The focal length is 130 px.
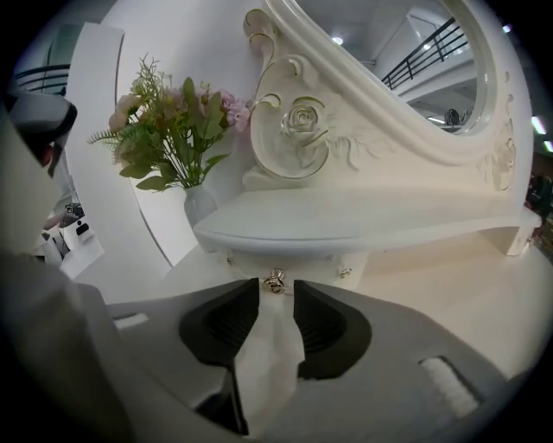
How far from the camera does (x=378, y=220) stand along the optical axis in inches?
3.73

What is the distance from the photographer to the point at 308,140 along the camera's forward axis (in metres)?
0.150

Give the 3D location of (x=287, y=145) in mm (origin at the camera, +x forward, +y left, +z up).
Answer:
(172, -15, 101)

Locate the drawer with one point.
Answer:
[307,262]

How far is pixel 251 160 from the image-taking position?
0.203m

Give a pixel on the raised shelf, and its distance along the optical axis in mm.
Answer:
(345, 221), 101 mm

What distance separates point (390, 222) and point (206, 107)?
0.246 meters

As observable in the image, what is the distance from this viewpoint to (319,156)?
0.166 metres

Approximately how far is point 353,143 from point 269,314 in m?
0.237

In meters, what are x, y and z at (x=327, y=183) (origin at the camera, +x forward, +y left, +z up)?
(0.186, -0.077, 0.050)

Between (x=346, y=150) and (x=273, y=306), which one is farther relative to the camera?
(x=346, y=150)

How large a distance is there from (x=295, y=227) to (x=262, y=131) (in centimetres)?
15.4

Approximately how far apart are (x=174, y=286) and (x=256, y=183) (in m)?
0.226

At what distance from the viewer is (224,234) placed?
0.110 m

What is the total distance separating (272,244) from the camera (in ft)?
0.300

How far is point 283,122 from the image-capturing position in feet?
0.497

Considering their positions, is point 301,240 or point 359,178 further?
point 359,178

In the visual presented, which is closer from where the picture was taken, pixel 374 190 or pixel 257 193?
pixel 374 190

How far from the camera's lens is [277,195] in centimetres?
18.6
